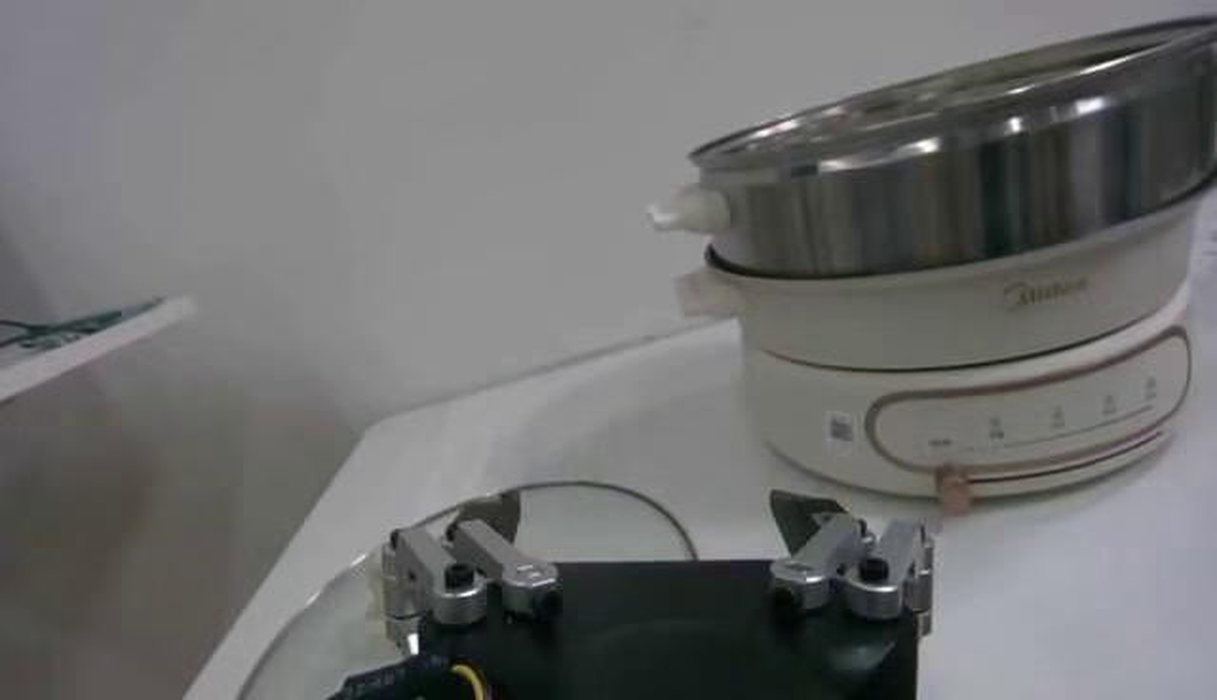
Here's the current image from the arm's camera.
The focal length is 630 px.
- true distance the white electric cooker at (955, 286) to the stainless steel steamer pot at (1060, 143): 7.3 cm
